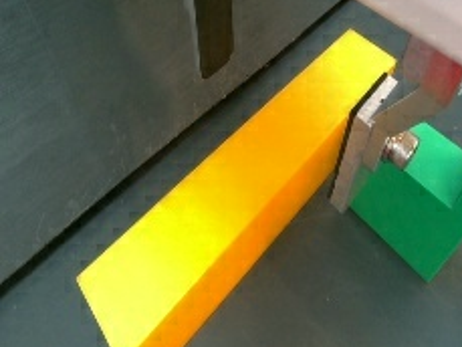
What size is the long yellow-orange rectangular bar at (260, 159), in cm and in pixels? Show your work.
Actual size: about 19.6 cm
Edges: (107, 340), (363, 39)
Apparent size = sqrt((363 - 107)^2 + (340 - 39)^2) = 395 px
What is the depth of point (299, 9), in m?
0.252
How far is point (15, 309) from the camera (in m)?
0.164
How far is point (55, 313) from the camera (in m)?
0.163
